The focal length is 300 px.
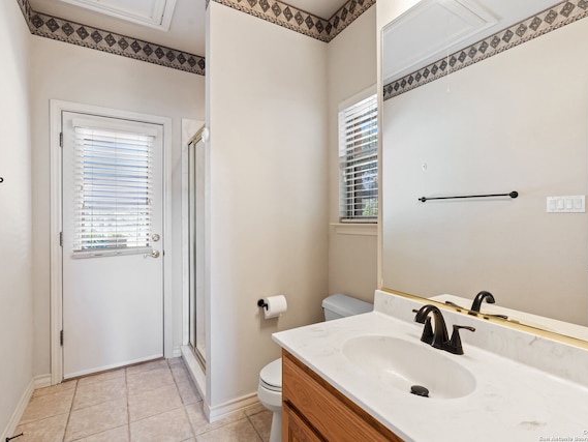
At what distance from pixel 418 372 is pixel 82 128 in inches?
109

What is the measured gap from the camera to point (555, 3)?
0.85 m

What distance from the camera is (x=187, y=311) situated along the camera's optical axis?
8.97 ft

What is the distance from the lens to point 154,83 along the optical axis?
2.61 metres

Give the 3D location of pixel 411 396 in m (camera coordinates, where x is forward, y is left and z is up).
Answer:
(0.74, -0.29, -0.44)

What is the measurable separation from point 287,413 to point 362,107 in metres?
1.73

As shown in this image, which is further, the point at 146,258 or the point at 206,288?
the point at 146,258

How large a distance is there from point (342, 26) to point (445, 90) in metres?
1.33

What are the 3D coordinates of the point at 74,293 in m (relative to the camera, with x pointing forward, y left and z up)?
(2.35, 1.72, -0.57)

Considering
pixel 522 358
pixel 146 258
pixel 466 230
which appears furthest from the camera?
pixel 146 258

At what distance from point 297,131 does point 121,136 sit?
1507mm

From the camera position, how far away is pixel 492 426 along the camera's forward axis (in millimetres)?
623

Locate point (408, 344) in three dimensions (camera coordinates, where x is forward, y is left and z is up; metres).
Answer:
(1.07, -0.41, -0.44)

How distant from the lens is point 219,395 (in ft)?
6.14

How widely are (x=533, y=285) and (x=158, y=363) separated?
2.74 m

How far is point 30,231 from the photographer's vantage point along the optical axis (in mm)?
2158

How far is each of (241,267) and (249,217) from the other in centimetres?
33

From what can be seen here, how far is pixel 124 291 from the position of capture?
2525mm

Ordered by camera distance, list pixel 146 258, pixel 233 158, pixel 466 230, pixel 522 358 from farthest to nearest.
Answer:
pixel 146 258
pixel 233 158
pixel 466 230
pixel 522 358

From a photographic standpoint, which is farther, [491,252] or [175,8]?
[175,8]

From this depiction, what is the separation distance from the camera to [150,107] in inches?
102

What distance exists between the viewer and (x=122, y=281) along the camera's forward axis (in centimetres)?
252

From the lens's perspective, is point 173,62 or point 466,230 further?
point 173,62
